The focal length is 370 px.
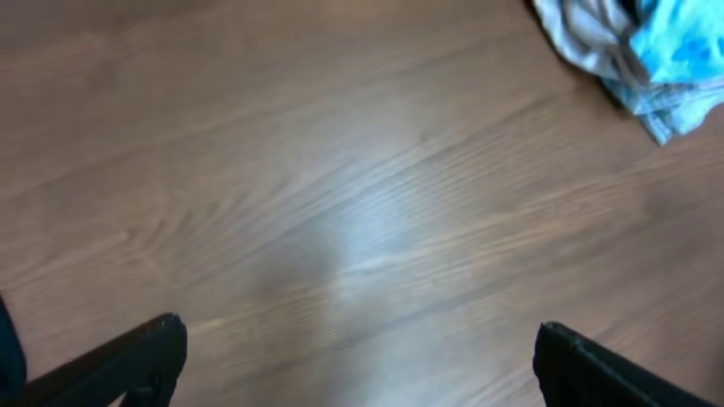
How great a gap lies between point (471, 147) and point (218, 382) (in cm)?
39.1

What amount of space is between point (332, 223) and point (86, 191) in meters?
0.277

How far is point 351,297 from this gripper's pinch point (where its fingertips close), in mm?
324

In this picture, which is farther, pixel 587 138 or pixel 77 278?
pixel 587 138

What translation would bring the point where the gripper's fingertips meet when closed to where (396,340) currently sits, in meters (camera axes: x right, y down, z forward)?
(0.037, 0.118, 0.311)

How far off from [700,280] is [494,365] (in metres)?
0.284

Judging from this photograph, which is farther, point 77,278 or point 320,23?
point 320,23

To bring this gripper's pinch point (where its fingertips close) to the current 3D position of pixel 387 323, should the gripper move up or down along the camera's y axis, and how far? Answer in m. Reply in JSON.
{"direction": "down", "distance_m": 0.100}

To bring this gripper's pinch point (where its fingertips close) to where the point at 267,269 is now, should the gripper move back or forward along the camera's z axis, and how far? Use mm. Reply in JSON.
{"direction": "forward", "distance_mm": 314}

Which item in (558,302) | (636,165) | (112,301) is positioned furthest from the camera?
(636,165)

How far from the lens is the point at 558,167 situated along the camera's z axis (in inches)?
18.03

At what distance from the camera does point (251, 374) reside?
15.30 inches

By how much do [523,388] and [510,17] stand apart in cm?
46.6

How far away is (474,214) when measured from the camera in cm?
43.9

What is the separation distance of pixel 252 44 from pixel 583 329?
52.5cm

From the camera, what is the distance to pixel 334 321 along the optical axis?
405 mm

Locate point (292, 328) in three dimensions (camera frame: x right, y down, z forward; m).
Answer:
(-0.078, 0.136, 0.400)

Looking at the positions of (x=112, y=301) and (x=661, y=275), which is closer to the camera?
(x=112, y=301)

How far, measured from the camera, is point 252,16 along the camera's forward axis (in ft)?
1.516

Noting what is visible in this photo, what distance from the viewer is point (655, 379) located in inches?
2.50

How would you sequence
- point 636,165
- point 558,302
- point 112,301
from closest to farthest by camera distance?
point 112,301 → point 558,302 → point 636,165

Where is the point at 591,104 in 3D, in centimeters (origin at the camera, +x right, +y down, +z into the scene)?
(29.8, -13.1, 47.7)

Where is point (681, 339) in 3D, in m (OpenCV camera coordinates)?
(0.379, 0.162, 0.433)

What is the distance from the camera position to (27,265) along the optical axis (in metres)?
0.390

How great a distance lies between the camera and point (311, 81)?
1.485 feet

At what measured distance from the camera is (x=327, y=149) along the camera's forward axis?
1.439 feet

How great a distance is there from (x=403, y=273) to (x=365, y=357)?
0.331 feet
